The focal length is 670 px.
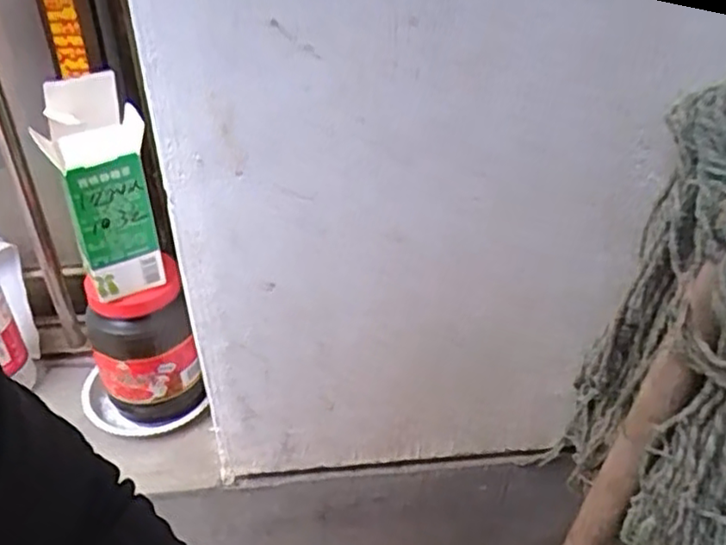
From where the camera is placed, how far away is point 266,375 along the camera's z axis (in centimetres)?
52.0

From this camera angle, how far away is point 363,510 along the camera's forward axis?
636 millimetres

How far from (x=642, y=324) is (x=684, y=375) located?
6.6 cm

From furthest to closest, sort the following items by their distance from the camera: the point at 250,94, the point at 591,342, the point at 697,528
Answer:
1. the point at 591,342
2. the point at 697,528
3. the point at 250,94

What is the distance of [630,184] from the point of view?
44.8 cm

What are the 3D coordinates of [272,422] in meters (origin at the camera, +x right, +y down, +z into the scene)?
(-0.074, 0.123, 0.553)

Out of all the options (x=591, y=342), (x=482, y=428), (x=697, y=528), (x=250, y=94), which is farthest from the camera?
(x=482, y=428)

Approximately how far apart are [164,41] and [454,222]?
22.0 cm

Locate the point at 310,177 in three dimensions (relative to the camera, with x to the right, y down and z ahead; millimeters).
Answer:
(-33, -60, 423)

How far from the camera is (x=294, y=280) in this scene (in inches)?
18.49

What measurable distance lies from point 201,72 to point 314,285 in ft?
0.541

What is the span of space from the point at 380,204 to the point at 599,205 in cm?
15.2

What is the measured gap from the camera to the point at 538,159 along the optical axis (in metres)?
0.453

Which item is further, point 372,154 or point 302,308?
point 302,308

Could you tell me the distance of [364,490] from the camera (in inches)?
24.43

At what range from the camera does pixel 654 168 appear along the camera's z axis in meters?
0.444

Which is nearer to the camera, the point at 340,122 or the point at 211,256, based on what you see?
the point at 340,122

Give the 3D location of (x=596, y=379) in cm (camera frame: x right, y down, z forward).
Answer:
(18.3, 8.4, 52.8)

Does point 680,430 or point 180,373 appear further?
point 180,373

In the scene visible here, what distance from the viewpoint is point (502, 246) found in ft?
1.622

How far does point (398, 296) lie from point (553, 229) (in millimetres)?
121

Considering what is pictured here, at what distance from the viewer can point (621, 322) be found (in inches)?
18.96

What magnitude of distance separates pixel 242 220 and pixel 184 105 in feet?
0.280
